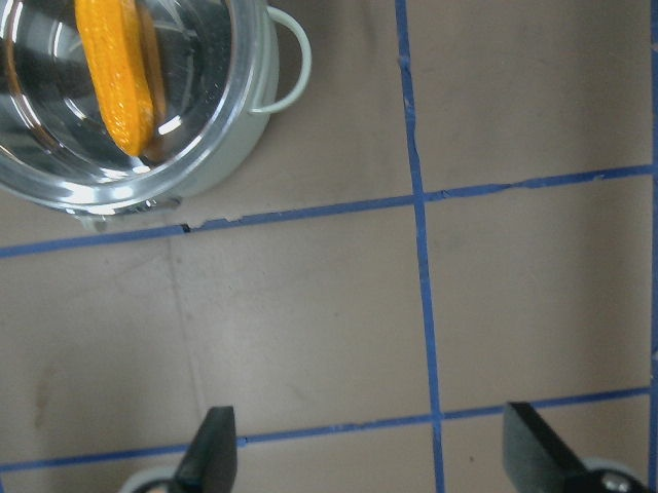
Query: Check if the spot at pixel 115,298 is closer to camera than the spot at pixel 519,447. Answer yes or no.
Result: no
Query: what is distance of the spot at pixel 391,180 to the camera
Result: about 465 millimeters
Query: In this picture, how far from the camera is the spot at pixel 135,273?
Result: about 477 millimeters
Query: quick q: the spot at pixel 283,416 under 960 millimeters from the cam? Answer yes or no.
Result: yes
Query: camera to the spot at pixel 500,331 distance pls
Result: about 495 millimeters
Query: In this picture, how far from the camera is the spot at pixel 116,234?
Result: about 469 millimeters
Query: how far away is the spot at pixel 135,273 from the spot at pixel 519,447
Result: about 426 millimeters
